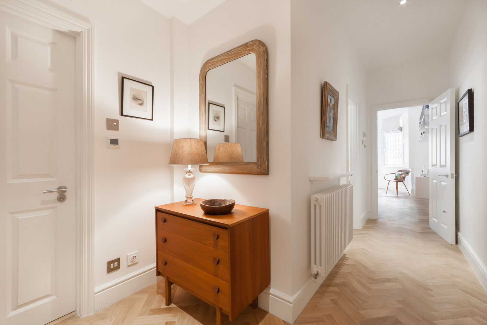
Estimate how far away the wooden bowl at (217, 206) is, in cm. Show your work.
Opposite edges: (200, 205), (234, 205)
Physical size ≈ 25.2 cm
Size in the image = 234 − 200 = 34 px
Focal length ≈ 210 px
Depth = focal length × physical size ÷ size in the image = 210 × 25.2 ÷ 34 = 155.6 cm
